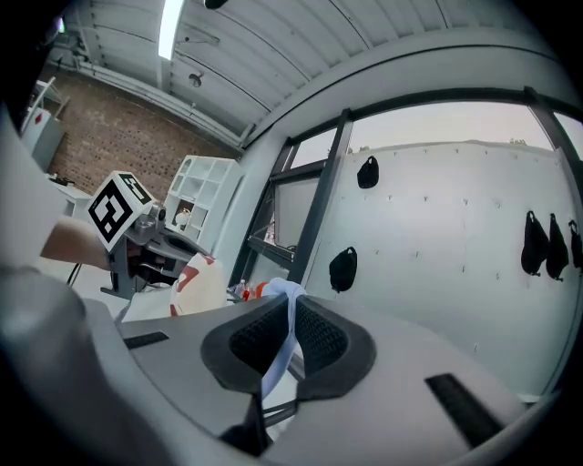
**Question:** The spot at <404, 302> nearer to the lens than the spot at <287, 101>? Reply YES or NO.
**Answer:** YES

**Question:** I need to know if the spot at <250, 280> is closer than 400 centimetres to the camera. Reply YES or NO.
**Answer:** YES

**Question:** What distance is the spot at <409, 298> from the camera at (cm)?
**Answer:** 46 centimetres

**Question:** Estimate the true distance between the spot at <404, 302> and the spot at <287, 101>. Use cm.
**Answer:** 217 centimetres

